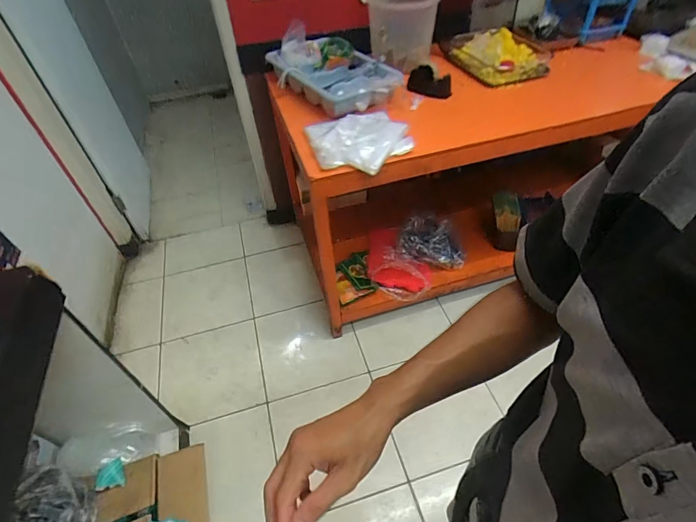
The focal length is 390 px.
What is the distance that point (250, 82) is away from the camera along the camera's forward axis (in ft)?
4.968

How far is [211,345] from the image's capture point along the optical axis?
1547 mm

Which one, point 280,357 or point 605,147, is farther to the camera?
point 605,147

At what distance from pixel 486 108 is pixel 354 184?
0.707 metres

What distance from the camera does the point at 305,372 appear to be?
1.479 m

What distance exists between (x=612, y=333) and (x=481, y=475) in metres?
0.275

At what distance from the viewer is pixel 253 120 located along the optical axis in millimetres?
1690

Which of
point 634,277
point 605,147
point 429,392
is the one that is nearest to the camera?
point 634,277

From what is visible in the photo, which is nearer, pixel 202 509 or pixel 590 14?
pixel 202 509

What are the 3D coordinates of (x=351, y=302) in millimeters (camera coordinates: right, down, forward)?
(12, 157, 1483)

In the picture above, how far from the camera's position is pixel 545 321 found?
41.0 centimetres

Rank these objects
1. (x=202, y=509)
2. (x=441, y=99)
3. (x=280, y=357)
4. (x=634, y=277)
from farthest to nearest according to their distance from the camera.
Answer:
1. (x=280, y=357)
2. (x=441, y=99)
3. (x=202, y=509)
4. (x=634, y=277)

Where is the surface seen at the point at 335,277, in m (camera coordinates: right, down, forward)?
(-0.049, 0.066, 1.575)

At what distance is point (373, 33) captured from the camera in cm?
147.4

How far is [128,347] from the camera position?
1641mm

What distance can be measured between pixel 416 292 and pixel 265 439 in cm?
76.1

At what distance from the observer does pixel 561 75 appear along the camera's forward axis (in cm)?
150.8

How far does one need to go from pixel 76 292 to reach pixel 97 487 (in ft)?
3.324

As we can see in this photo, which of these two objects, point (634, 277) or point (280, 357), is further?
point (280, 357)

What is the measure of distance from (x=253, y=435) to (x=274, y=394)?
150 mm

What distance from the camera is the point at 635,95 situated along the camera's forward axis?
5.392 ft

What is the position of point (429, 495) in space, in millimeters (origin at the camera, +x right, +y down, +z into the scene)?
(252, 723, 1203)

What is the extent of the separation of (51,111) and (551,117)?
75.76 inches
